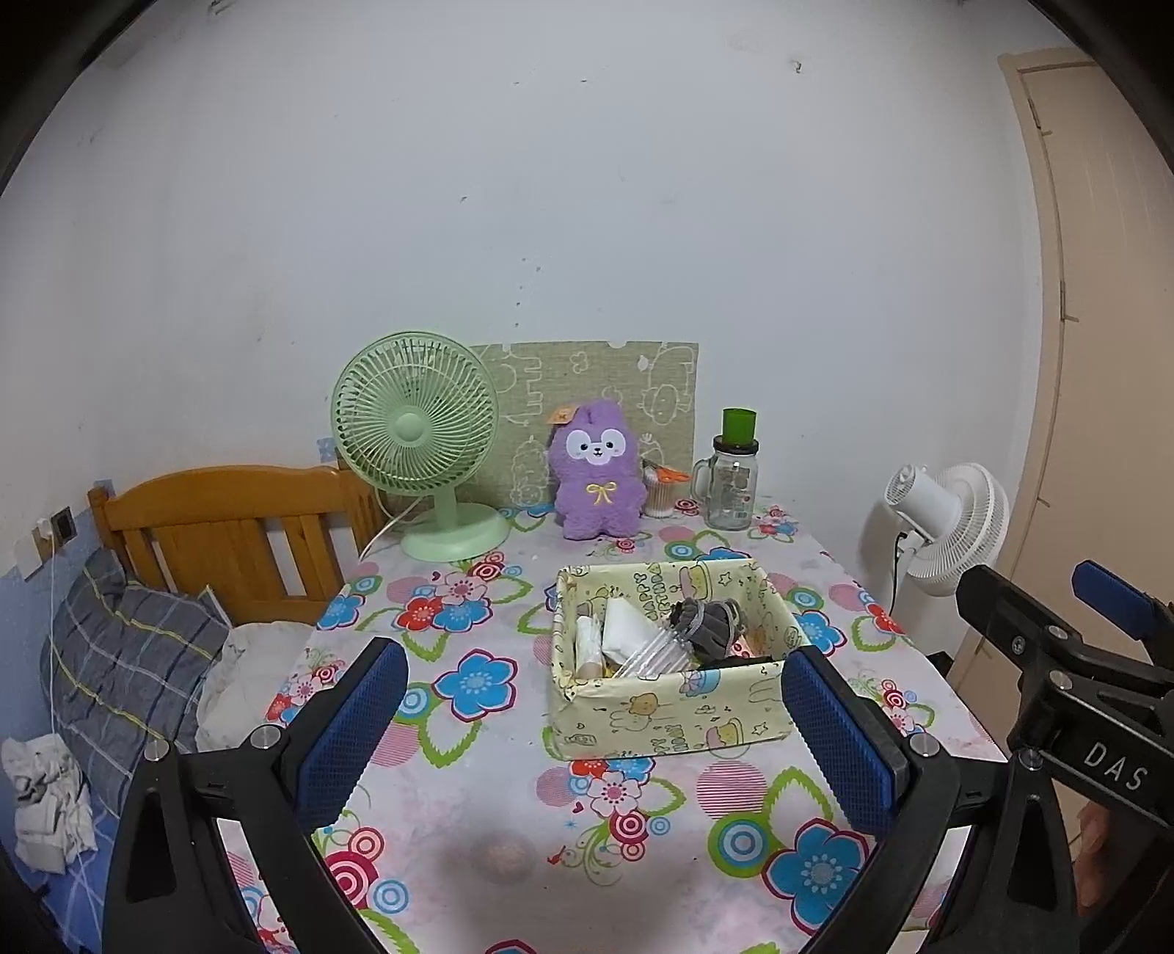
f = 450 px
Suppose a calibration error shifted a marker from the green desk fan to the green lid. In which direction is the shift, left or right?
right
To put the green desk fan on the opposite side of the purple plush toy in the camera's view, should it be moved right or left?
right
